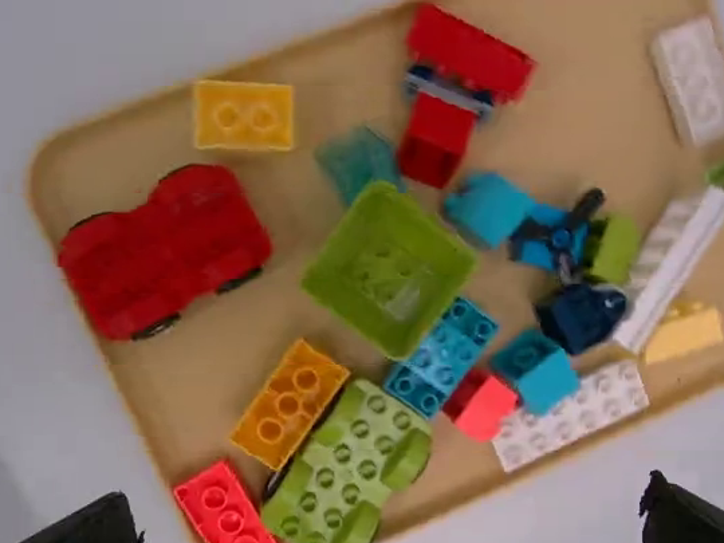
<question>Looking at the yellow block, how wide is it (m)? No need to be exact. Tell me briefly.</question>
<answer>Looks like 0.03 m.</answer>
<question>Estimate the physical length of the yellow block from the picture. I need it in m. No need to be exact. Tell me briefly.</question>
<answer>Looks like 0.05 m.</answer>
<question>Tell me how far it is between the yellow block at (244, 117) and the toy tray at (191, 389). I need it in m. No need to be exact. Tell me briefly.</question>
<answer>approx 0.15 m</answer>
